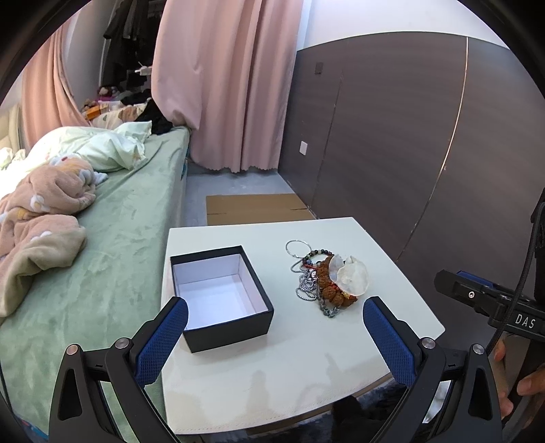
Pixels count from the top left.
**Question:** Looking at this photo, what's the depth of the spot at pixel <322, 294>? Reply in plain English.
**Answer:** In this image, the depth of the spot at pixel <322, 294> is roughly 0.30 meters.

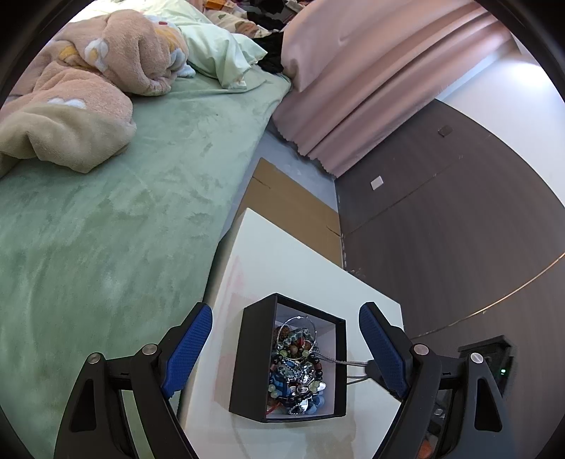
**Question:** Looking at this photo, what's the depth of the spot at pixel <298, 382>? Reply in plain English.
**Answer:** In this image, the depth of the spot at pixel <298, 382> is roughly 0.19 meters.

